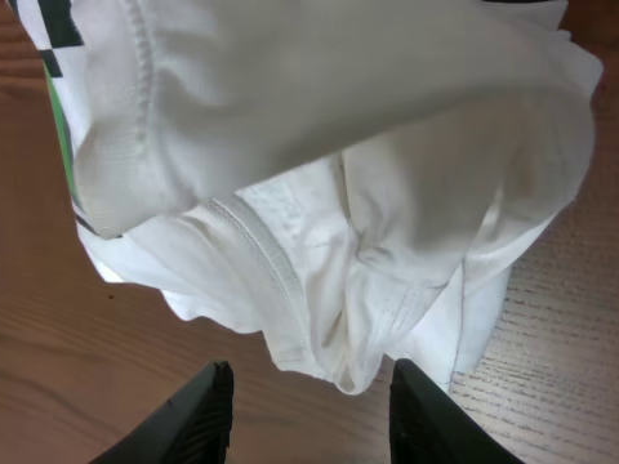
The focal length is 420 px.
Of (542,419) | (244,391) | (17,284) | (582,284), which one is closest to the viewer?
(582,284)

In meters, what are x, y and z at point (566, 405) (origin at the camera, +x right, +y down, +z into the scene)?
(0.114, 0.077, 0.185)

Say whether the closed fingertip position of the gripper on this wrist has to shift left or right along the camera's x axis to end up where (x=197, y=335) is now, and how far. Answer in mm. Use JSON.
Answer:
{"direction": "left", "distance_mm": 67}

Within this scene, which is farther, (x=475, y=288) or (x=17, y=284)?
(x=17, y=284)

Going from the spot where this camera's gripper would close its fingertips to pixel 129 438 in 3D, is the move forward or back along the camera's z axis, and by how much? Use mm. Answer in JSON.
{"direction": "back", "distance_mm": 35}

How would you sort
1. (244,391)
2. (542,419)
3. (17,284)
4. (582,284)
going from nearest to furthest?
(582,284), (542,419), (244,391), (17,284)

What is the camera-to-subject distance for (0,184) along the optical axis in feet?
0.952

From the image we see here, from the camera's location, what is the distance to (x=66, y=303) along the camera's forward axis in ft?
0.987

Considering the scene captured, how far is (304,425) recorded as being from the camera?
0.247m

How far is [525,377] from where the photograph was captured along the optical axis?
188 mm

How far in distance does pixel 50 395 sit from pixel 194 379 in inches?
13.72

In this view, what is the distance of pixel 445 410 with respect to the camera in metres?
0.069

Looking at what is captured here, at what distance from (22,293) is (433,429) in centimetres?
35.1

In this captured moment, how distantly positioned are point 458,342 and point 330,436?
11.3 centimetres

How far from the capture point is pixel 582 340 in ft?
0.574

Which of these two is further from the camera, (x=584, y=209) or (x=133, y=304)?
(x=133, y=304)

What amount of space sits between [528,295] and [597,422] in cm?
6.5

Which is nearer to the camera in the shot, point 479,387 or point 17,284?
point 479,387

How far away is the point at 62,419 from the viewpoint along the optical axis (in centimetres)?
35.2

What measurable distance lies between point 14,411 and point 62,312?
6.21 inches

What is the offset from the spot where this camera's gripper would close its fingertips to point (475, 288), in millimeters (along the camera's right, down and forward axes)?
(67, -12, 70)

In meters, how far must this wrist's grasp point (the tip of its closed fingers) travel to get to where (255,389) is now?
0.173

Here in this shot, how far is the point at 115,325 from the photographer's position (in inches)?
11.27

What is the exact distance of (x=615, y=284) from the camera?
0.539ft

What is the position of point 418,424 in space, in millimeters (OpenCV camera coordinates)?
(18, 33, 71)

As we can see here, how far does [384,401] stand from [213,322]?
108mm

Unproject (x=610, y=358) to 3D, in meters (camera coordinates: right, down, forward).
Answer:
(0.124, 0.053, 0.173)
